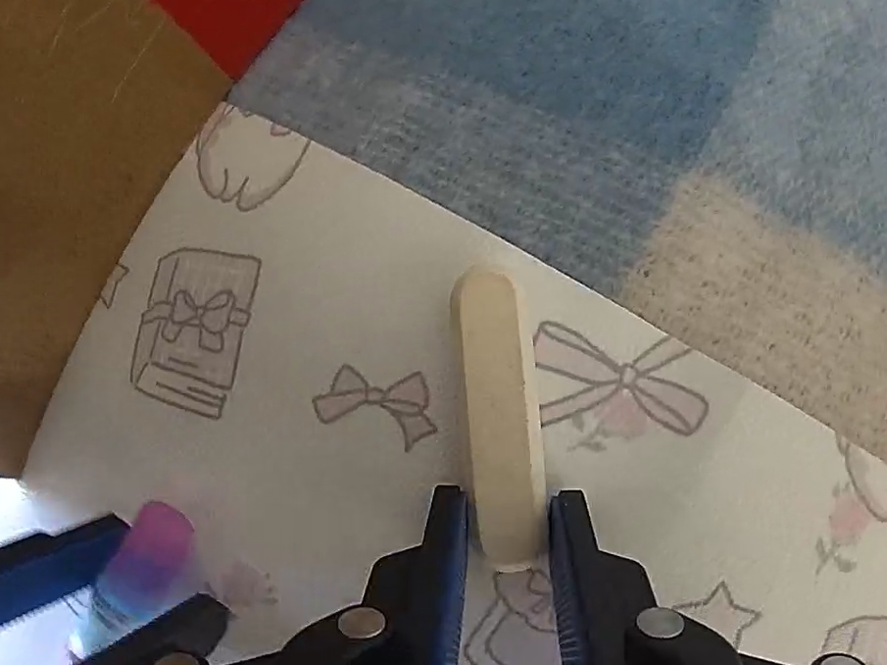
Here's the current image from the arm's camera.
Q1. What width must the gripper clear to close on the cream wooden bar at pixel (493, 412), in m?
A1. 0.017 m

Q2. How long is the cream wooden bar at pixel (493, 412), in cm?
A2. 6.6 cm

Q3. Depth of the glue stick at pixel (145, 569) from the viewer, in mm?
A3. 125 mm

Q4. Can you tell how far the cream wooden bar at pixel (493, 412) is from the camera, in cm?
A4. 12.5 cm

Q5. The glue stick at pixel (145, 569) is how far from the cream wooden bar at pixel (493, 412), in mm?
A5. 96 mm

